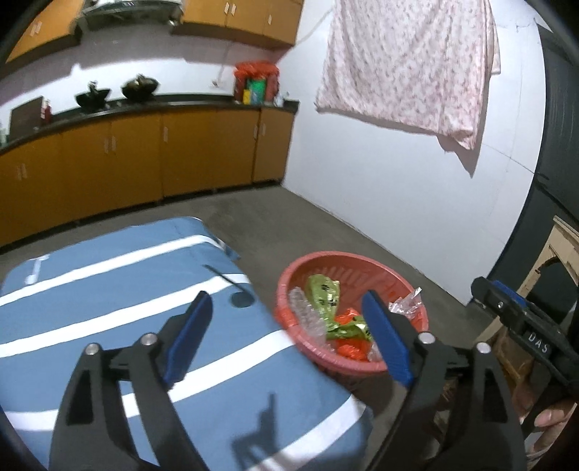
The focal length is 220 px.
hey which is further back, the spot at pixel (203, 115) or the spot at pixel (132, 235)
Reply in plain English. Of the pair the spot at pixel (203, 115) and the spot at pixel (132, 235), the one farther out is the spot at pixel (203, 115).
Given 0.8 m, is the spot at pixel (350, 227) nearer the camera than that? Write 1 for yes and 0 for no. 0
How far is the spot at pixel (212, 179) from where the picture was taken? In m, please. Reply in plain English. From where the picture was taken, the spot at pixel (212, 179) is about 1.65 m away.
Report the depth value at the spot at pixel (450, 244). In m, please. Reply in plain English. The distance from the camera to the spot at pixel (450, 244) is 1.08 m.
Range to the spot at pixel (388, 238)? In m, please. Reply in plain English. By my estimate, the spot at pixel (388, 238) is 1.43 m from the camera.
How far is the spot at pixel (450, 244) located from the spot at pixel (237, 124)? In m, please. Reply in plain English. distance from the spot at pixel (450, 244) to the spot at pixel (237, 124) is roughly 1.69 m
From the camera, how far is the spot at pixel (237, 124)? In m, please. Reply in plain English. The spot at pixel (237, 124) has a depth from the camera of 1.52 m.
